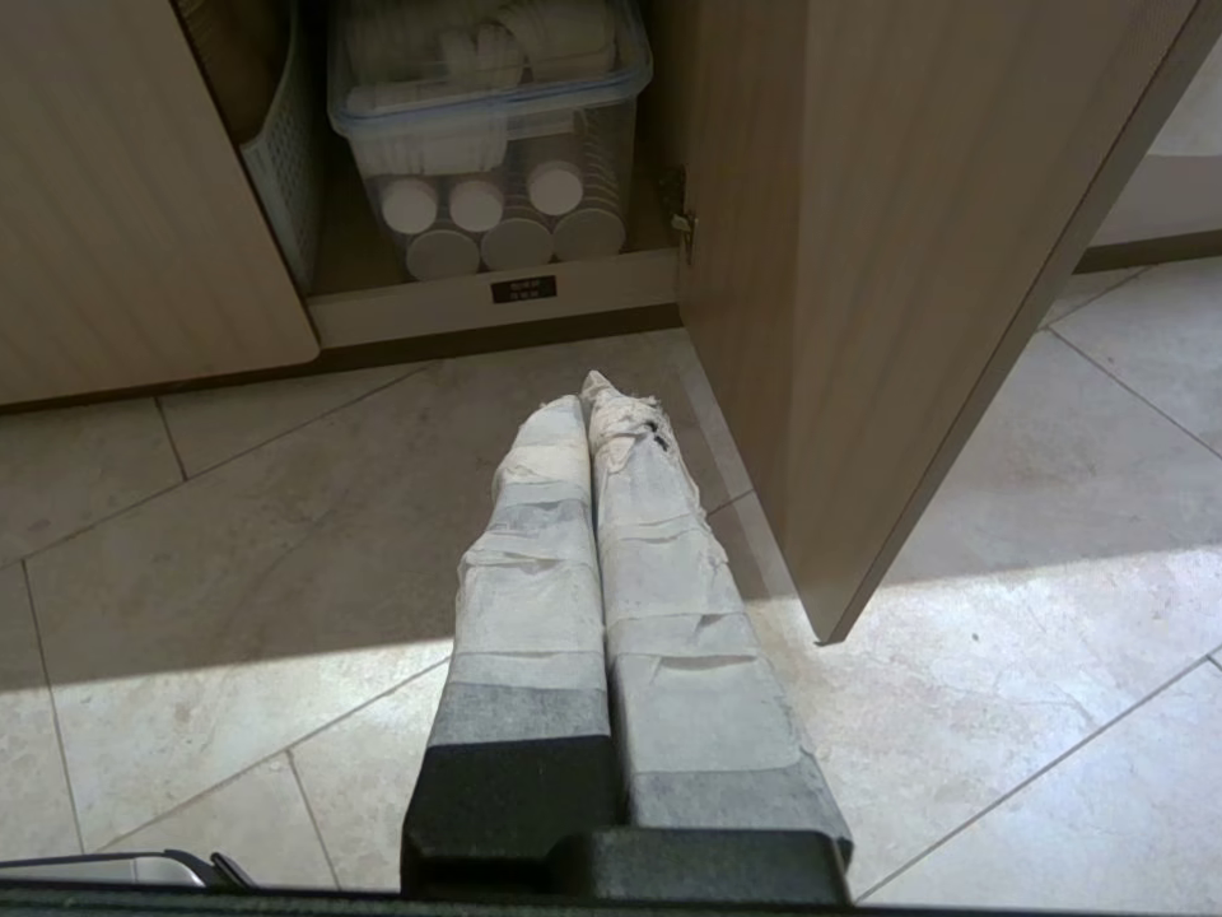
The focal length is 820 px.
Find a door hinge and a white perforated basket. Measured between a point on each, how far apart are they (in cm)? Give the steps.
Door hinge: pixel (672, 186), depth ≈ 83.3 cm
White perforated basket: pixel (281, 154), depth ≈ 83.7 cm
Offset across the image ≈ 40.2 cm
Depth offset = 83.7 − 83.3 = 0.4 cm
Total distance = √(offset across the image² + depth offset²) = √(40.2² + 0.4²) = 40.2 cm
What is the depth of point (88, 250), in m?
0.774
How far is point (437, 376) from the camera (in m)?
0.975
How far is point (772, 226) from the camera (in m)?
0.610
